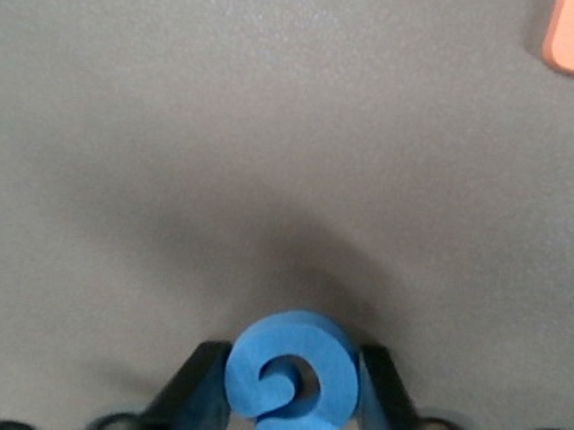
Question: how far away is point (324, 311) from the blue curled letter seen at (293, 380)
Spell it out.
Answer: Eighteen millimetres

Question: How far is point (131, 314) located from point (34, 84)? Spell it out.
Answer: Sixty millimetres

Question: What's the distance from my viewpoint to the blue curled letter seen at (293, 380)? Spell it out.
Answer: One hundred forty-seven millimetres

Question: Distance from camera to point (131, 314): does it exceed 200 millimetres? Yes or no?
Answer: No

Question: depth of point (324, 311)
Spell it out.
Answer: One hundred fifty-six millimetres

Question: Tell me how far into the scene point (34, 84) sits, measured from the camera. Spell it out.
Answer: One hundred forty-nine millimetres

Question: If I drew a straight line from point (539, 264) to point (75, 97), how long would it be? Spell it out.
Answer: One hundred eighteen millimetres

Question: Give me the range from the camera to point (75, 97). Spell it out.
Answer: One hundred forty-nine millimetres

